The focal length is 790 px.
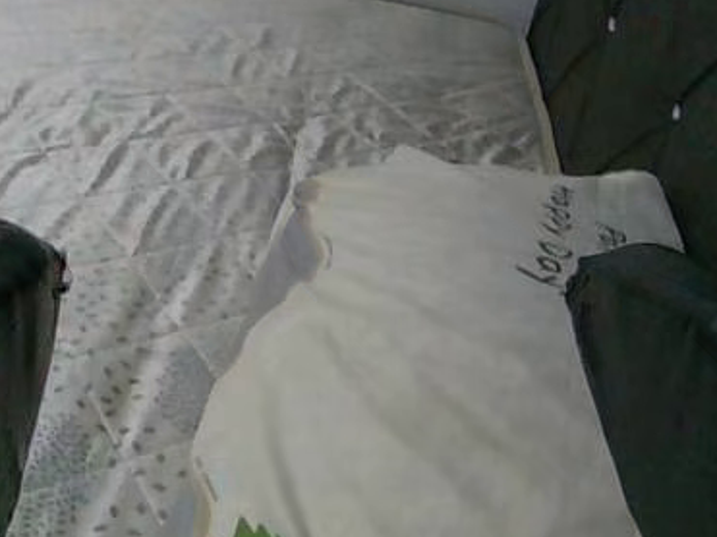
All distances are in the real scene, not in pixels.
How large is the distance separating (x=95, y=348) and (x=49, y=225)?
0.525 feet

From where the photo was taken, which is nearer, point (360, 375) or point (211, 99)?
point (360, 375)

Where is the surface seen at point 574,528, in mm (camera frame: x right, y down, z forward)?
(92, 112, 361)

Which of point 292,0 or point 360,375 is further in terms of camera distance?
point 292,0

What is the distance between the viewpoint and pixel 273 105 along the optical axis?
0.971 m

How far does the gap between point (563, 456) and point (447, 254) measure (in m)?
0.154

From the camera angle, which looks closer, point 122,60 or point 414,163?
point 414,163

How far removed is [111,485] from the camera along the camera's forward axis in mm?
506

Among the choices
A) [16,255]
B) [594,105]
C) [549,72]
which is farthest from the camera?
[549,72]

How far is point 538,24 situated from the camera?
1283 mm

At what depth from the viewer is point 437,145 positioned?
983 millimetres

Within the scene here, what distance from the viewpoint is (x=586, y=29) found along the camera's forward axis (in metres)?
1.028

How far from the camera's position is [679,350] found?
0.282 ft

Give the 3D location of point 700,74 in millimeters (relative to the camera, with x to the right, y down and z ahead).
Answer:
(284, -164, 698)

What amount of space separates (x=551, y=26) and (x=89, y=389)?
918mm

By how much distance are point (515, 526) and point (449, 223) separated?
0.233 meters

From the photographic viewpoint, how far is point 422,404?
39.5 centimetres

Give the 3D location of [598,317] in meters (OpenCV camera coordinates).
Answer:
(0.030, 0.006, 0.106)

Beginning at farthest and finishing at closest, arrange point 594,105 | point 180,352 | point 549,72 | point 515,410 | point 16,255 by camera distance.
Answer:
1. point 549,72
2. point 594,105
3. point 180,352
4. point 515,410
5. point 16,255

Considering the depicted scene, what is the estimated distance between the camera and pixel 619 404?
0.332ft

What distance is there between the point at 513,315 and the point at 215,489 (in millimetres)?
192

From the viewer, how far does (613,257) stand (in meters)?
0.105
